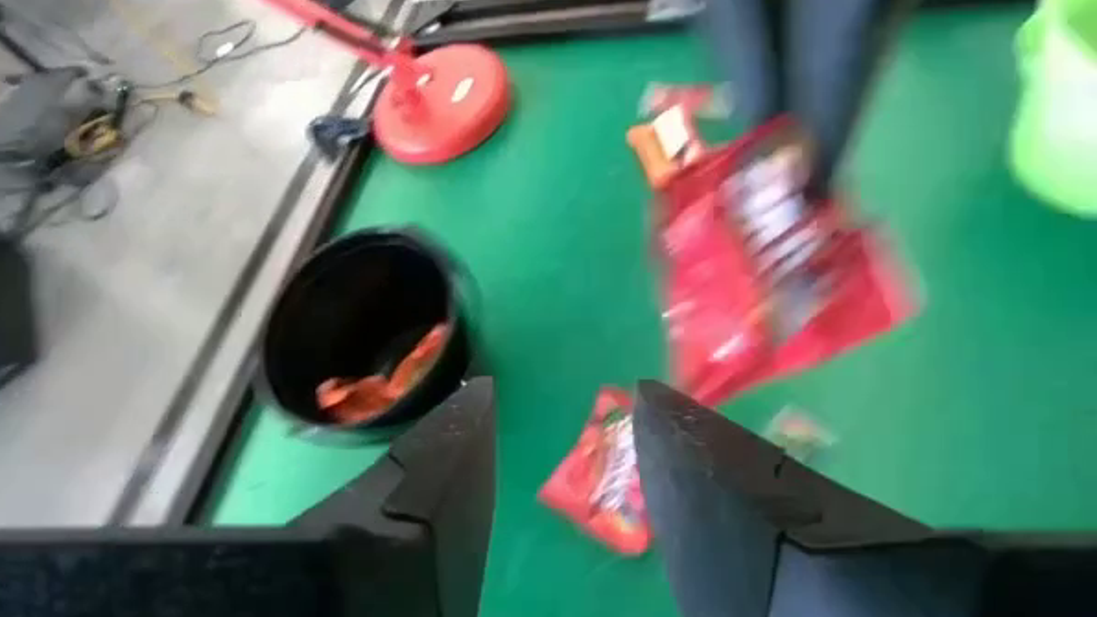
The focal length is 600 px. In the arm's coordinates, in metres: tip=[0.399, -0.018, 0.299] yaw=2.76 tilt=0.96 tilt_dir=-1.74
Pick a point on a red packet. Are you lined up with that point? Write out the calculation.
Red packet: at (590, 490)
Where the gripper would land if lowered vertically: (680, 601)
Gap right in the picture ≈ -0.047 m
Gap up in the picture ≈ 0.065 m
Picture right, in the arm's axes = (cos(yaw), sin(yaw)) = (cos(2.76), sin(2.76)) = (-0.928, 0.372)
Picture up, in the arm's axes = (-sin(yaw), cos(yaw)) = (-0.372, -0.928)
Move = gap right × picture right + gap up × picture up = -0.047 × (-0.928, 0.372) + 0.065 × (-0.372, -0.928) = (0.019, -0.078) m
Goal = tip + move = (0.399, -0.018) + (0.019, -0.078) = (0.418, -0.096) m
Distance to move = √(0.019² + (-0.078)²) = 0.080 m
Lined up (within 0.02 m)? 0.080 ≥ 0.02, so no
